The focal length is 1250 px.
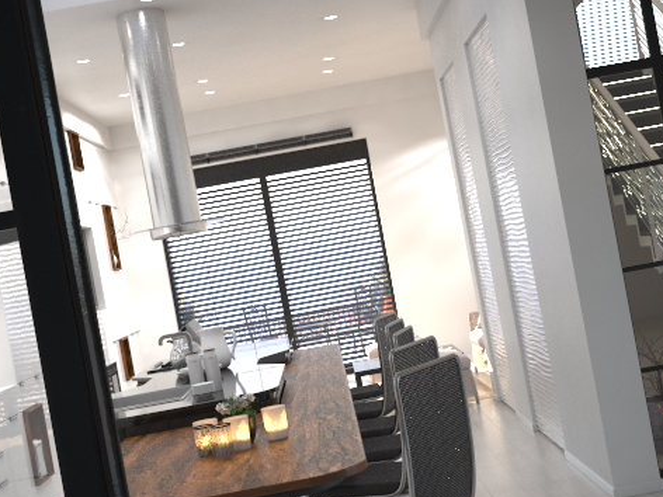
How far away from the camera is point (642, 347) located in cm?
640

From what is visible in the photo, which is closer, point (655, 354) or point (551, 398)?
point (655, 354)

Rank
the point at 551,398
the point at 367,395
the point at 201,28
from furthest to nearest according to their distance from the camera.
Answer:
1. the point at 201,28
2. the point at 367,395
3. the point at 551,398

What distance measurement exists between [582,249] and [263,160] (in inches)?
346

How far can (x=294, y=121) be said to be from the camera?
47.8 feet

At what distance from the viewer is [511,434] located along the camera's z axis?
8582 millimetres

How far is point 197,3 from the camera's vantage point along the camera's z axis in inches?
344

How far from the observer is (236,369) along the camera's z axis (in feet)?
23.8

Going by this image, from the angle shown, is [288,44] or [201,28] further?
[288,44]

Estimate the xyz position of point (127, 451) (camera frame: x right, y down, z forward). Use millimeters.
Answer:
(-860, 854, 5260)

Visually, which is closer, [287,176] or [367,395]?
[367,395]

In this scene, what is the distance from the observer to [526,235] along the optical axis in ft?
24.9

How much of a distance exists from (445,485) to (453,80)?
222 inches

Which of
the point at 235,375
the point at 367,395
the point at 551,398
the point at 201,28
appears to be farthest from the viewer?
the point at 201,28

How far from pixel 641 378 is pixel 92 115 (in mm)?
8488

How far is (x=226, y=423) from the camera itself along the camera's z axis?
183 inches

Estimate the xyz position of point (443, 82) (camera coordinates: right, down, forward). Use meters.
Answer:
(0.92, -1.37, 10.23)

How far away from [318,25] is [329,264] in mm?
4946

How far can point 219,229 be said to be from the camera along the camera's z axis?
49.0ft

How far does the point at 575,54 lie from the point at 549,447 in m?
2.78

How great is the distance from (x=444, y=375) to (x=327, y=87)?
1025 cm

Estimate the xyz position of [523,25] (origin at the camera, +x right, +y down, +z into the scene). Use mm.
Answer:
(982, -1139, 6351)

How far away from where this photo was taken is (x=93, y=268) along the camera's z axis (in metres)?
12.5
